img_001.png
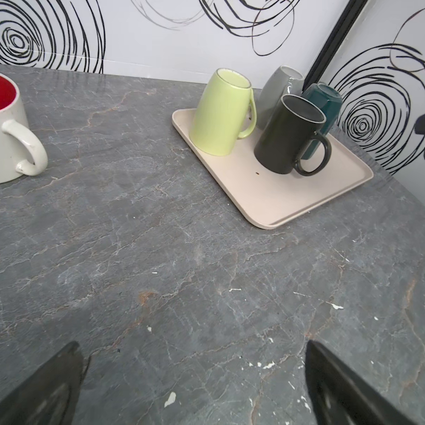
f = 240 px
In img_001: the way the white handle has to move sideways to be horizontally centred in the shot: right.
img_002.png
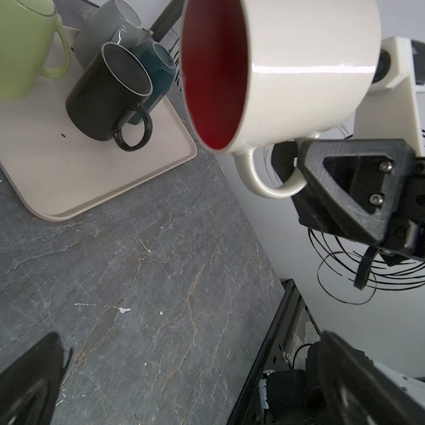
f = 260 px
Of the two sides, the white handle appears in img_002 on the right.
